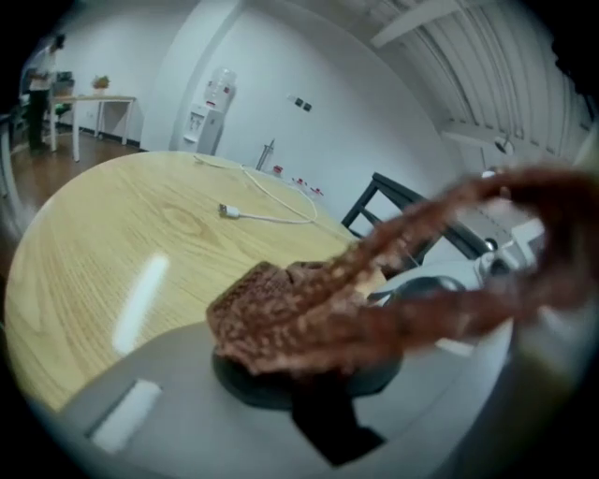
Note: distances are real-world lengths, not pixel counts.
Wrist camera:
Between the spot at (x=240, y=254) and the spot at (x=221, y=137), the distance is one hundred ninety-one centimetres.
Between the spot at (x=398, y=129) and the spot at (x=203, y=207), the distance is two hundred thirty-six centimetres.
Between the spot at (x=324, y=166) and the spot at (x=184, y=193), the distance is one hundred eighty centimetres.
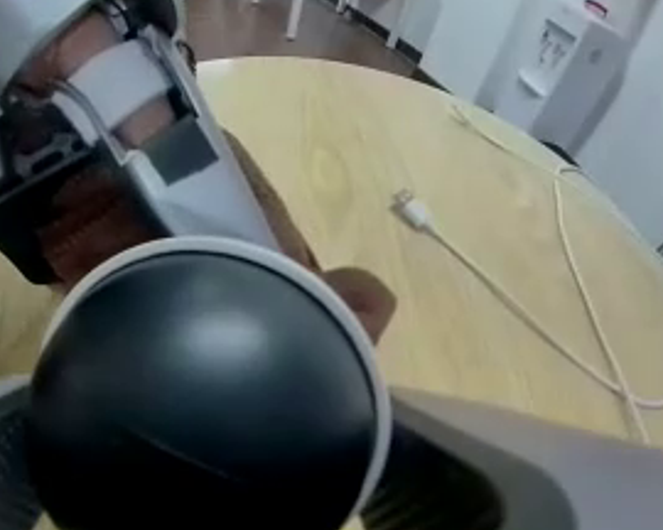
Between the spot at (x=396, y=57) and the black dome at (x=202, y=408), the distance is two hundred seventy-five centimetres.
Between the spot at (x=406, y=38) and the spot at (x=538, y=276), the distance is two hundred sixty-two centimetres.
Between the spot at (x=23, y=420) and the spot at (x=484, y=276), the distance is twenty-five centimetres.
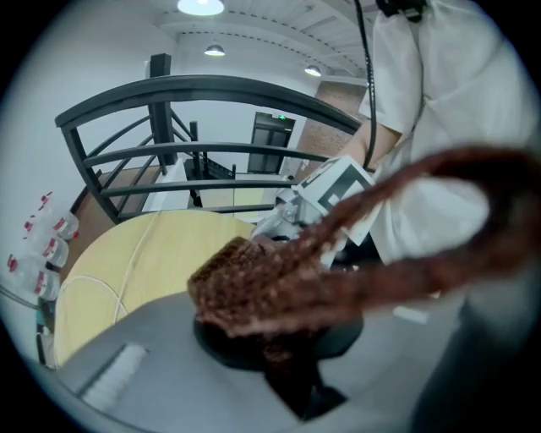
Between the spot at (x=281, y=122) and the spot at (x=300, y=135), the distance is eighty-seven centimetres.
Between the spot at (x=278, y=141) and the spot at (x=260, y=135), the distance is sixty-seven centimetres.
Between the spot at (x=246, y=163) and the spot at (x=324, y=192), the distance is four hundred sixteen centimetres.
